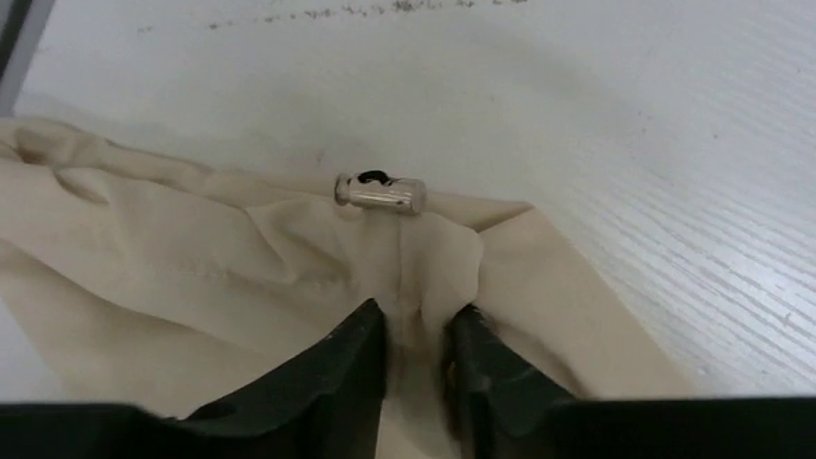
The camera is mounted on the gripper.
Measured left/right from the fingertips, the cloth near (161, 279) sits 7.8 cm to the left.
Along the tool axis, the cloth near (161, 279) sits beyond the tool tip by 1.3 cm.
